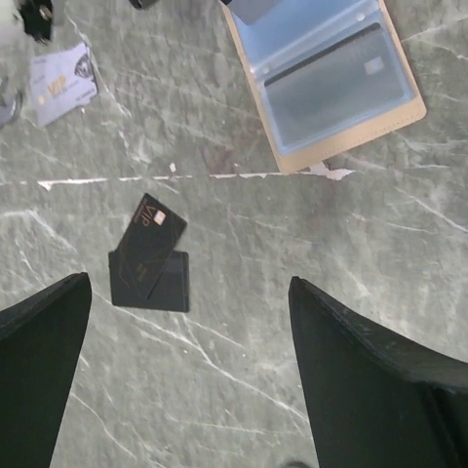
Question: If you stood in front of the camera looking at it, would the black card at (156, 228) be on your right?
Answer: yes

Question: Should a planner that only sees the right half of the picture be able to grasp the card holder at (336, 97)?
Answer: yes

